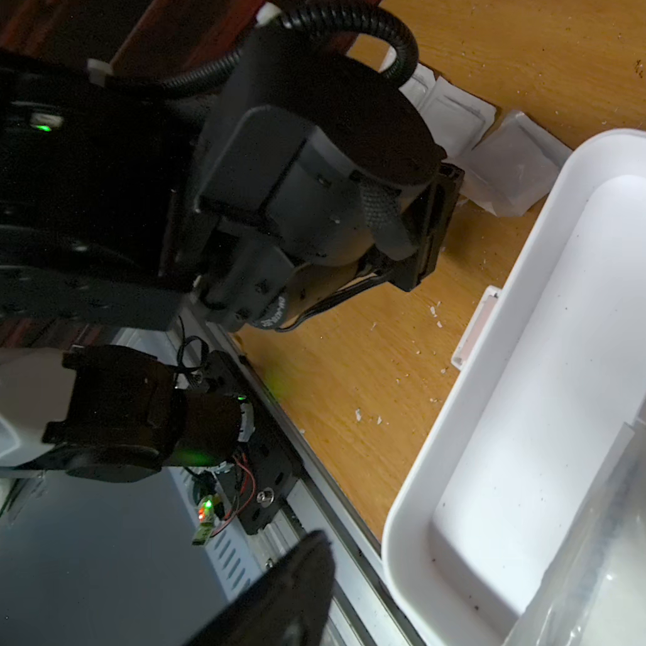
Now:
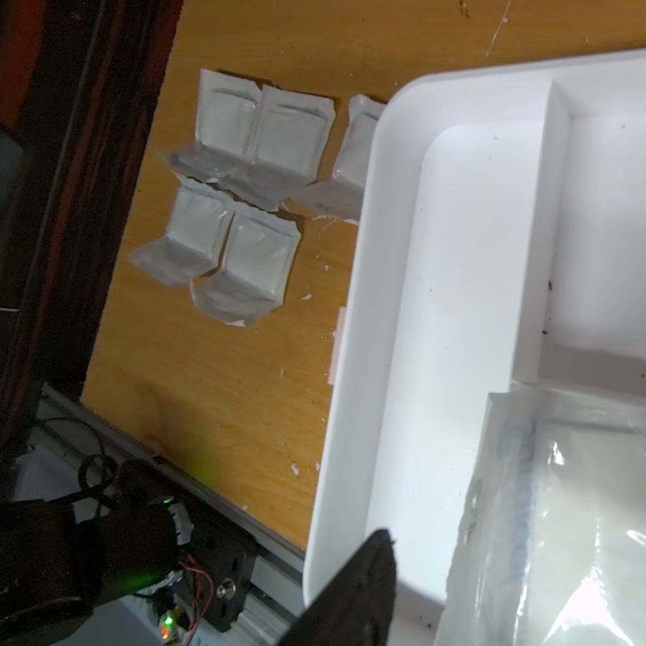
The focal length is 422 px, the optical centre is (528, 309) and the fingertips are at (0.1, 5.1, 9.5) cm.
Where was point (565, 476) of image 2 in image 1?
out of view
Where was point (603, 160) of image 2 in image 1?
out of view
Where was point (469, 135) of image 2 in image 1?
[642, 188]
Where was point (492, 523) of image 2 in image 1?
[584, 538]
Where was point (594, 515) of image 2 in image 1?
out of view
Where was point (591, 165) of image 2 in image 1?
out of view
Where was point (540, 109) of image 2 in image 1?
out of view
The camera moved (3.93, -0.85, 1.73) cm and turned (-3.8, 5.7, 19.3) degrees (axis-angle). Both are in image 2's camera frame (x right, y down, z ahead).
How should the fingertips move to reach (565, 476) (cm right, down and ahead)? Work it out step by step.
Same point in image 1: out of view, so can't triangulate
Depth ≈ 15.4 cm
Right of the camera ≈ 1.4 cm
Down from the camera ≈ 5.7 cm
From the fingertips = (right, down, depth) - fingertips = (1.4, 5.7, 15.4) - (0.1, 5.1, 9.5) = (1.3, 0.6, 5.9) cm
Between the fingers? no
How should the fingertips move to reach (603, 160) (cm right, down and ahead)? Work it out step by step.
Same point in image 1: out of view, so can't triangulate
Depth ≈ 16.6 cm
Right of the camera ≈ 2.9 cm
Down from the camera ≈ -5.5 cm
From the fingertips = (right, down, depth) - fingertips = (2.9, -5.5, 16.6) - (0.1, 5.1, 9.5) = (2.8, -10.6, 7.1) cm
Between the fingers? no
